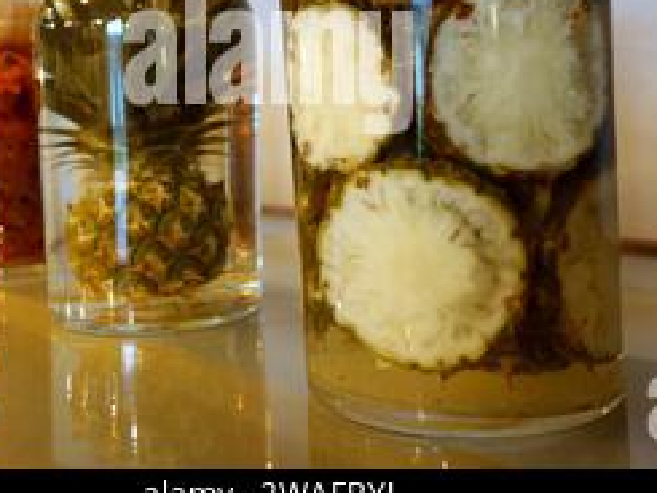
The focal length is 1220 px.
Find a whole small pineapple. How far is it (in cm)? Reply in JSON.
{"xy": [135, 175], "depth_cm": 69.7}
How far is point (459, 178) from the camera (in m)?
0.490
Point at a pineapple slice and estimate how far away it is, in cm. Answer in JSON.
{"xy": [422, 266], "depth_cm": 49.3}
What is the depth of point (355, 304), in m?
0.516
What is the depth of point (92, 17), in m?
0.708
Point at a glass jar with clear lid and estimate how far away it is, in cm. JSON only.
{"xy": [449, 92], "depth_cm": 49.6}
